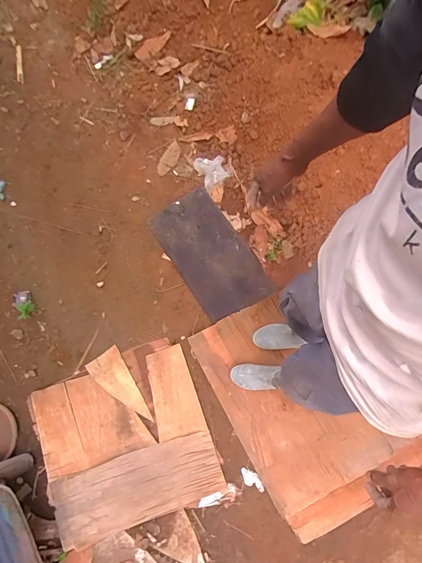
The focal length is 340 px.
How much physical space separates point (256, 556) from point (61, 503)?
0.713 m

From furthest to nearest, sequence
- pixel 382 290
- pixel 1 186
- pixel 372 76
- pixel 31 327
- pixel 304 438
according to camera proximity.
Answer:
pixel 1 186
pixel 31 327
pixel 304 438
pixel 372 76
pixel 382 290

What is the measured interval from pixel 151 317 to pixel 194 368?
10.98 inches

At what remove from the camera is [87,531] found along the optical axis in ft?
3.555

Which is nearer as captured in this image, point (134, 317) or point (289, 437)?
point (289, 437)

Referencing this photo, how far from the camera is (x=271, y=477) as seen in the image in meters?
1.158

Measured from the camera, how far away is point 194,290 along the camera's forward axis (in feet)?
4.597

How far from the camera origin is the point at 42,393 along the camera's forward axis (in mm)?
1219

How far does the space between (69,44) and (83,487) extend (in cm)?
196.8

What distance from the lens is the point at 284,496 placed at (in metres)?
1.135

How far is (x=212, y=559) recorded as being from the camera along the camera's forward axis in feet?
3.558

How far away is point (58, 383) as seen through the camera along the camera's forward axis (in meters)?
1.255

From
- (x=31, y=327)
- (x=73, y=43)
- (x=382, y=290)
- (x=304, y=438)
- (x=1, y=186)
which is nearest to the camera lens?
(x=382, y=290)

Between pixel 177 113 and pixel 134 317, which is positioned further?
pixel 177 113

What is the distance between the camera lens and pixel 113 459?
1181 millimetres

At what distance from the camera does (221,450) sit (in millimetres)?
1186

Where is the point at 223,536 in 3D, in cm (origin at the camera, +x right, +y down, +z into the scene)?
(4.5, 91.6, 110.7)

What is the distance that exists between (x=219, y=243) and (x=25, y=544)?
123.2 cm

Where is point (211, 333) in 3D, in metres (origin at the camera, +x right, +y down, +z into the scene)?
(-0.001, 0.210, 1.309)

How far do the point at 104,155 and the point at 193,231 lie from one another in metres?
0.565

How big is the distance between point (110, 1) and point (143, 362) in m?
1.672

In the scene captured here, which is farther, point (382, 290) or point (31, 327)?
point (31, 327)

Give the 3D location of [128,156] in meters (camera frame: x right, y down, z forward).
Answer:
(-0.376, -0.553, 1.587)
